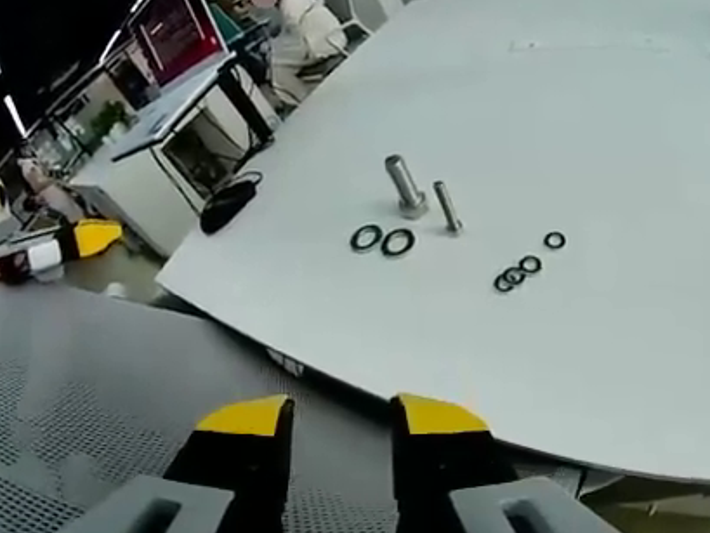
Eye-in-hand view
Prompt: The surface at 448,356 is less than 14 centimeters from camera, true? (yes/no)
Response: no

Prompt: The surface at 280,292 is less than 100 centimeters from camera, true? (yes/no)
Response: yes

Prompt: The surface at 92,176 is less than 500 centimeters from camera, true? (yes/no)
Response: yes

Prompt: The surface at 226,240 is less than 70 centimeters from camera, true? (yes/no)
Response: yes

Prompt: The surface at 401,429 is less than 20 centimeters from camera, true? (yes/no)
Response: yes

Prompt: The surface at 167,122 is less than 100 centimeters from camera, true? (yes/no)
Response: yes

